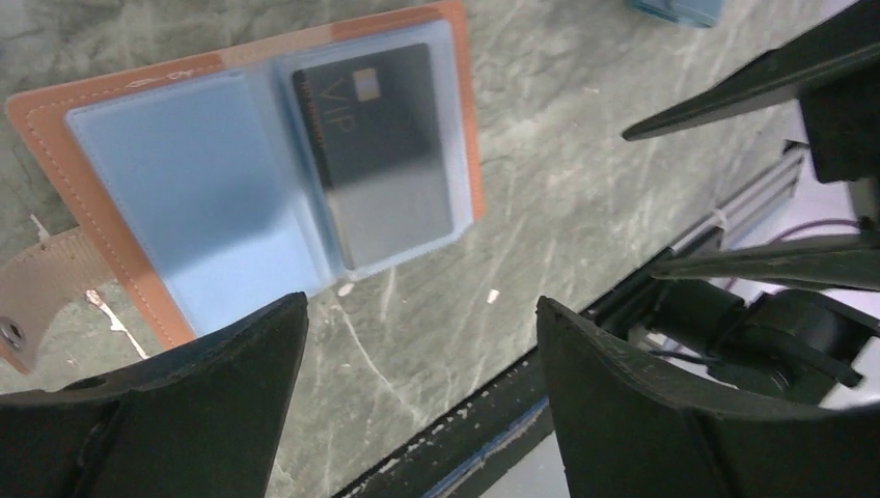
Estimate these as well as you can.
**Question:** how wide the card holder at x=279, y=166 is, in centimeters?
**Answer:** About 13.2cm.

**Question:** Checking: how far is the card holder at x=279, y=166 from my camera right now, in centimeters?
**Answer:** About 16.6cm.

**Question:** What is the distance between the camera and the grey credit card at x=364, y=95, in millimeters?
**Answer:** It's roughly 167mm from the lens.

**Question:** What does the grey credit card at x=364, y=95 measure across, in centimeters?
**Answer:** Around 5.3cm, I'd say.

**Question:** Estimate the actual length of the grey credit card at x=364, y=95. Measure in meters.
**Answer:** Around 0.083m, longest side.

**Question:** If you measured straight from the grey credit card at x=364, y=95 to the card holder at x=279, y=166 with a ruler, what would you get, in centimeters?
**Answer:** Around 4.1cm, point to point.

